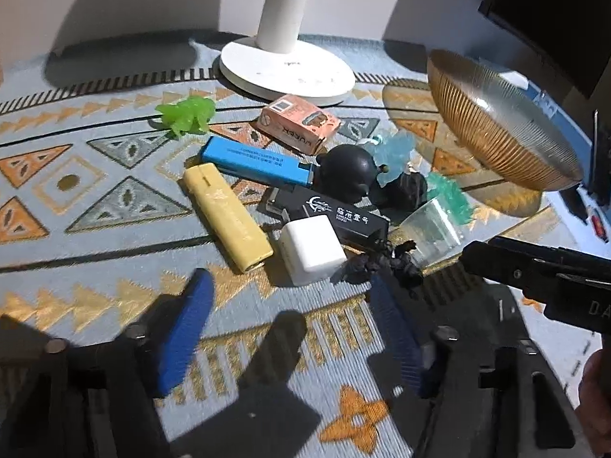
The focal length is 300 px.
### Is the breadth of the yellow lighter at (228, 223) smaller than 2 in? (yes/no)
Yes.

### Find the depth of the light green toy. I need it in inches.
8.4 in.

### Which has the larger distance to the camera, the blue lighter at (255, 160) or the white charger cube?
The blue lighter.

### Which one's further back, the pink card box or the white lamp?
The white lamp.

